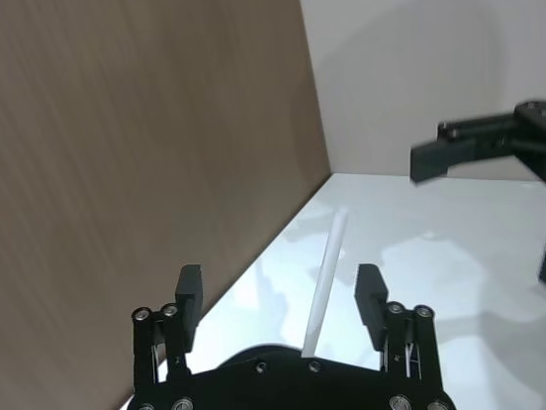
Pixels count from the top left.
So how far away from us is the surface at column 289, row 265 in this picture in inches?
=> It's 18.9 inches away.
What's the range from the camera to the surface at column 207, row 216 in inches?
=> Approximately 17.7 inches.
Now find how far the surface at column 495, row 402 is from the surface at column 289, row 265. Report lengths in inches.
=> Best guess: 9.7 inches.
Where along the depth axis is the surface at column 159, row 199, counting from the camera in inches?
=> The camera is 15.3 inches from the surface at column 159, row 199.
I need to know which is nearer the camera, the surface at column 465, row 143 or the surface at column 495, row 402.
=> The nearer one is the surface at column 465, row 143.
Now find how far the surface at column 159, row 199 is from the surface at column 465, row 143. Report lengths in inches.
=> Straight line: 11.3 inches.
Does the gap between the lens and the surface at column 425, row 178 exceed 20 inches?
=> No
